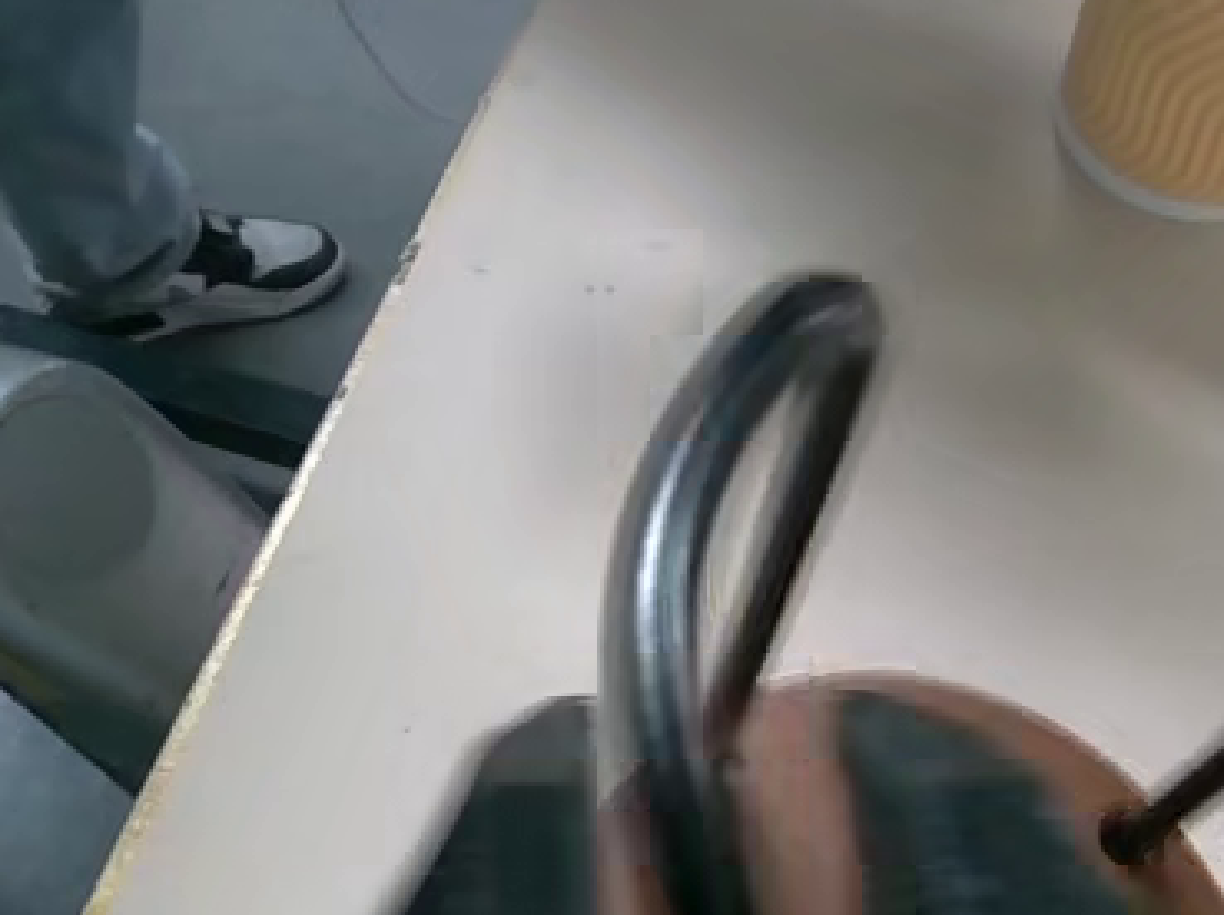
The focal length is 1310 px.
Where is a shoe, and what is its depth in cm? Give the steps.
Position in the image: (253, 270)
Endpoints: (199, 229), (215, 327)
Span in the image = sqrt((215 - 199)^2 + (327 - 229)^2) = 99 px
Actual span: about 7.8 cm
Depth = focal length * actual span / span in the image = 1310 * 7.8 / 99 = 103.2 cm
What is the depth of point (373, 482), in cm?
23.9
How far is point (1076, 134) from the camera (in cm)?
26.8
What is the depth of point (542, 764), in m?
0.080
